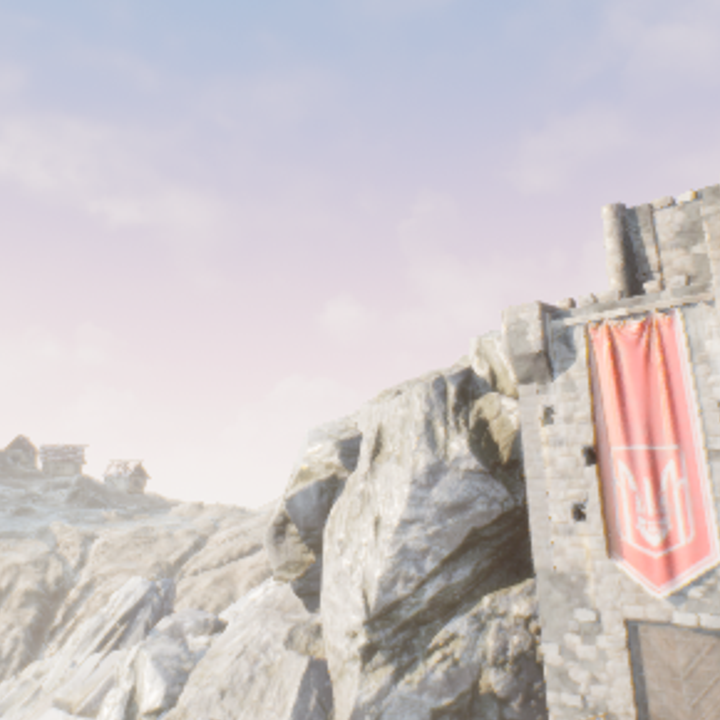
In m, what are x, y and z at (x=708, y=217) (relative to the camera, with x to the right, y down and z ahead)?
(13.40, -5.86, 33.08)

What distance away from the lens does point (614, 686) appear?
28288 mm

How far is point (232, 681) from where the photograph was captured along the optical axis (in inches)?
1569

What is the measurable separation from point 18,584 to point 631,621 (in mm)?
50706

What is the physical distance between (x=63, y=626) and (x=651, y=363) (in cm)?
4777

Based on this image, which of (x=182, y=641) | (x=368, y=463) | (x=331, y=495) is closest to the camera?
(x=368, y=463)

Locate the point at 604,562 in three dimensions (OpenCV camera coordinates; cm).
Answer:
(773, 642, 2889)

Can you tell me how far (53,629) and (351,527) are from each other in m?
32.0

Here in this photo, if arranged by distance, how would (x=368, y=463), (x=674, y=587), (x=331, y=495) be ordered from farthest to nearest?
(x=331, y=495) → (x=368, y=463) → (x=674, y=587)

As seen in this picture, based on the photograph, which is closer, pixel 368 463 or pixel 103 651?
pixel 368 463

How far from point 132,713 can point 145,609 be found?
856 centimetres

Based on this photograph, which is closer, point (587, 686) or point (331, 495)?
point (587, 686)

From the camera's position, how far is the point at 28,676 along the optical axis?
51.0 meters

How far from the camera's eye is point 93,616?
53690 mm

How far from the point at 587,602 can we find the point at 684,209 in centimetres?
1582

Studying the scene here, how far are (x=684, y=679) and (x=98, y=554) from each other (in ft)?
185

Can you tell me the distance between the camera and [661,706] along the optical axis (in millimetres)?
27511

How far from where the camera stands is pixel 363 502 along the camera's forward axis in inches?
1473

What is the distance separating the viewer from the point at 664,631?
90.8ft

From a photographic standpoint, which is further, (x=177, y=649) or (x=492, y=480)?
(x=177, y=649)

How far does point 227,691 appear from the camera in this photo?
39.5m

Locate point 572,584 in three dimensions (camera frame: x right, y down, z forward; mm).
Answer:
(6830, 7333, 29546)

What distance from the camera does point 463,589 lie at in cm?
3331
